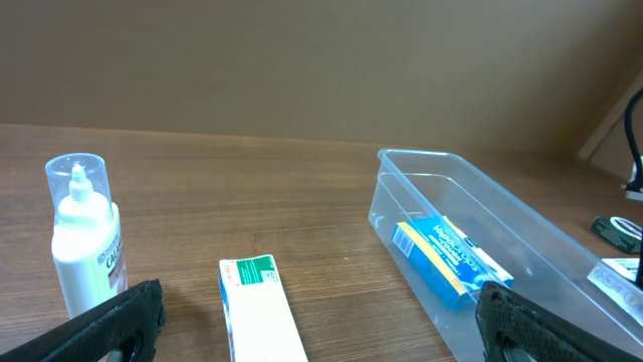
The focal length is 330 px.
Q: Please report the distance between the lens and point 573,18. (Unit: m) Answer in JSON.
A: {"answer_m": 0.669}
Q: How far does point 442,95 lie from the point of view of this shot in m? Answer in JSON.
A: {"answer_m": 0.684}
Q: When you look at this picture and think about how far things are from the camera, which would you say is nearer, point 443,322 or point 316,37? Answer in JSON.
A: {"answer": "point 443,322"}
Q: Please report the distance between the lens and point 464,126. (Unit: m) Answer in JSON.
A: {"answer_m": 0.748}
